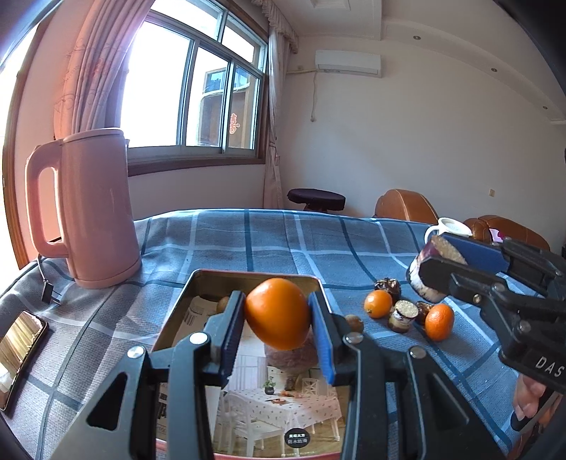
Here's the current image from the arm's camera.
**What's the depth to point column 303, row 427? Answer in a sentence.**
Point column 303, row 427 sits about 12.0 centimeters away.

**What's the as-the-crow-flies distance from point column 382, row 147 to point column 374, row 360? Tell me briefly.**
Just about 261.5 centimeters.

**Determine the additional camera distance of point column 410, row 251 over point column 374, row 360. Tell me briefly.**
Looks like 39.7 centimeters.

**Could you tell me how far apart point column 426, row 230 and point column 303, row 427 really are? Answer in a sentence.**
That's roughly 57.7 centimeters.

**Need to know if point column 238, row 115 is further from the camera than point column 337, row 290. Yes or no?**
yes

**Given point column 426, row 230 and point column 382, row 147, return the one farther from the camera. Tell me briefly.**
Point column 382, row 147, I'd say.

**How far from point column 410, row 251 is point column 238, row 115? Answer in a sentence.**
I get 206.1 centimeters.

